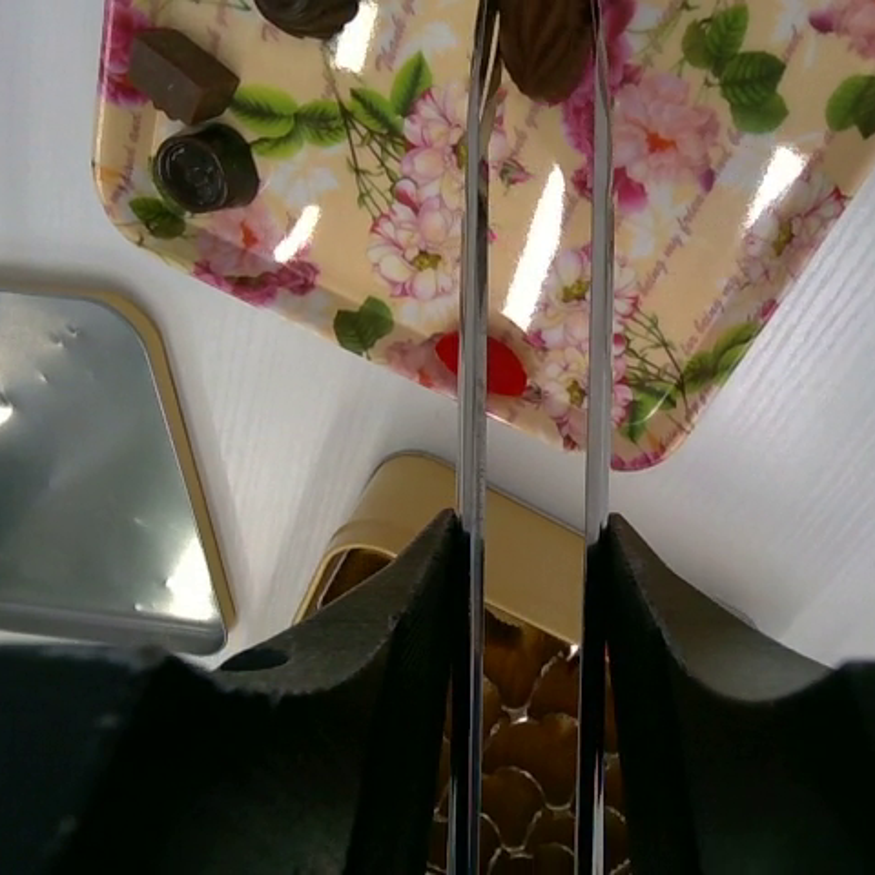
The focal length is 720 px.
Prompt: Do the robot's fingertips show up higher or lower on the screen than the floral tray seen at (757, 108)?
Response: lower

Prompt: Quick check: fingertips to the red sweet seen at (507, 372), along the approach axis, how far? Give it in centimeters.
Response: 9.3 centimeters

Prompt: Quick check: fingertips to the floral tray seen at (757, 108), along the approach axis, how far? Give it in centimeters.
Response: 12.0 centimeters

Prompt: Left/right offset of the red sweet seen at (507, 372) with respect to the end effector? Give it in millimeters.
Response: left by 10 millimeters

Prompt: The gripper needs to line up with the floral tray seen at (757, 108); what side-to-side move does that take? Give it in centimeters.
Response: right by 6.3 centimeters

